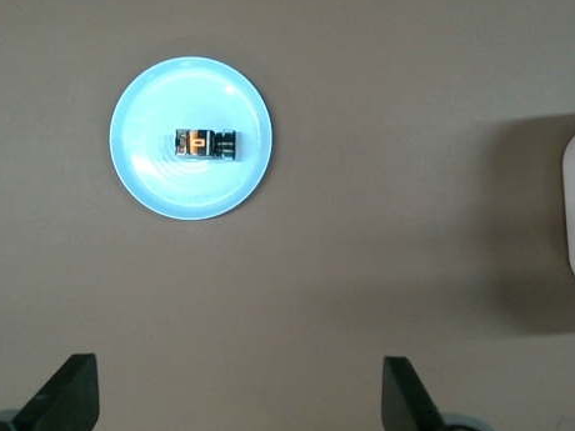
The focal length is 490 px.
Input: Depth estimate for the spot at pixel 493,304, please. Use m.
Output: approx. 0.58 m
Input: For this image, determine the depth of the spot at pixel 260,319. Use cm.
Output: approx. 58 cm
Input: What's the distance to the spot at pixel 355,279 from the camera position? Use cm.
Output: approx. 58 cm
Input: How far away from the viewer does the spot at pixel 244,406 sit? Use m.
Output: approx. 0.58 m
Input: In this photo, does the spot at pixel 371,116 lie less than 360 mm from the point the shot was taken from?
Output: no
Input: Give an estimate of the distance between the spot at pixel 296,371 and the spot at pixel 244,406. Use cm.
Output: approx. 8 cm
